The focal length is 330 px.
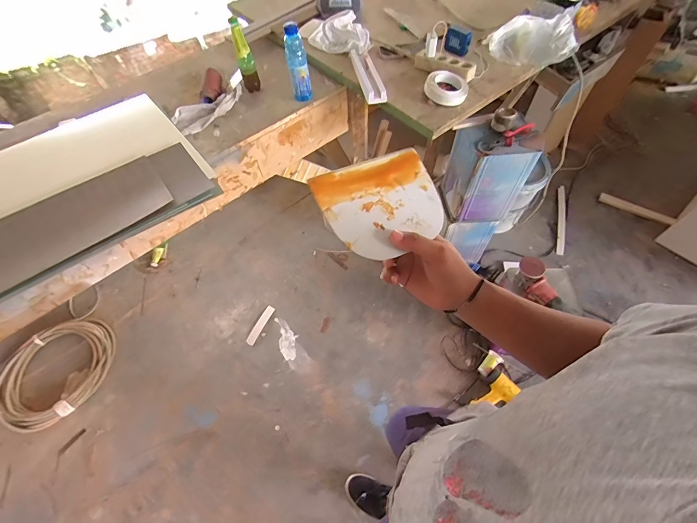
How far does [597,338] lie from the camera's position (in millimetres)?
380

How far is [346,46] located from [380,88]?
1.113 ft

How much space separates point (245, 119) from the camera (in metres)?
1.074

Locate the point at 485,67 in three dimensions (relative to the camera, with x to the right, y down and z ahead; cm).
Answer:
(47.4, -67.2, 114.6)

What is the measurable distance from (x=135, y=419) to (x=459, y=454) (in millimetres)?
1498

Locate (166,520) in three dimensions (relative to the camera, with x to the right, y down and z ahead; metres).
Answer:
(-0.647, 0.918, 1.172)

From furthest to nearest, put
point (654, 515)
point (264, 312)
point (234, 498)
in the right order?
point (264, 312)
point (234, 498)
point (654, 515)

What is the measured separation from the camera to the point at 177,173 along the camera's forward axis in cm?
90.8

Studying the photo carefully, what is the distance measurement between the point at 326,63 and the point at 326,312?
3.521ft

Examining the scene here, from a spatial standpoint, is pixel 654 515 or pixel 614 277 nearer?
pixel 654 515

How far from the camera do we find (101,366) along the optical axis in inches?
57.61

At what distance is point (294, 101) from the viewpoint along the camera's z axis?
1.085 meters

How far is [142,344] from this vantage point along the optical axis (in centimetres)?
152.8

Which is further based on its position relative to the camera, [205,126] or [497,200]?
[497,200]

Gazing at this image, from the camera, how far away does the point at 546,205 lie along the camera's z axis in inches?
74.75

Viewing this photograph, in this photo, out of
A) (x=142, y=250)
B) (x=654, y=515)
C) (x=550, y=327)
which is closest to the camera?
(x=654, y=515)

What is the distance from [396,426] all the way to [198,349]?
1.032 metres

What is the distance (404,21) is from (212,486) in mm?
1870

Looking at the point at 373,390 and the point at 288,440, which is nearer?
the point at 288,440

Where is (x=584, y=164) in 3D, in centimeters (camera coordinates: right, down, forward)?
(144.9, -59.7, 203.2)

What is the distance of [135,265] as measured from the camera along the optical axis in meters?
1.746

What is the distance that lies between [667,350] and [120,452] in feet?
5.537

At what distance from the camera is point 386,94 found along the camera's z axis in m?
1.002
